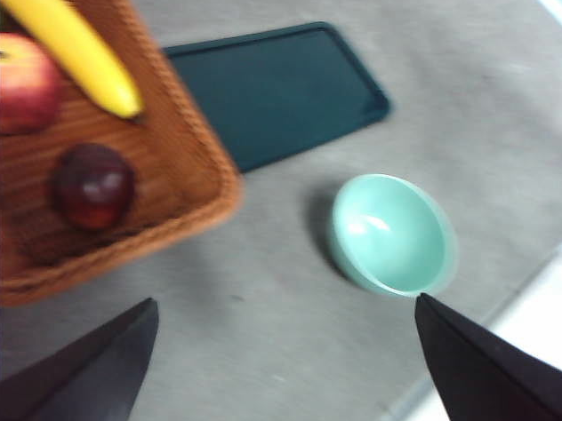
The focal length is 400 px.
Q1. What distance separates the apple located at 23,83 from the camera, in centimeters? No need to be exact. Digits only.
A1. 30

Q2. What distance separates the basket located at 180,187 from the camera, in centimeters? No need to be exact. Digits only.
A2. 37

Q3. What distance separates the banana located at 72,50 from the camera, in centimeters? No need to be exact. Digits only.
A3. 34

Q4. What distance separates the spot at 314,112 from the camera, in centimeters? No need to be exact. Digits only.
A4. 48

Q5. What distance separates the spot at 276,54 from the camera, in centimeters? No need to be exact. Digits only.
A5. 50

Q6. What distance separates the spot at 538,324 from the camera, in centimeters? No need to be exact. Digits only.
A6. 45

